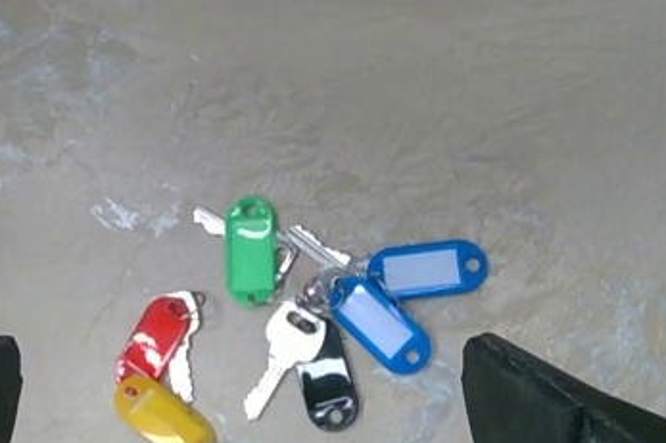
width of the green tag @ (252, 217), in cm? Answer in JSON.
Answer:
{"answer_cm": 2}
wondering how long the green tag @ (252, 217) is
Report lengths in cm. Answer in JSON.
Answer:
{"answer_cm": 5}
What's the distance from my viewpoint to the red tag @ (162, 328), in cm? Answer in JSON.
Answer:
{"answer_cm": 34}
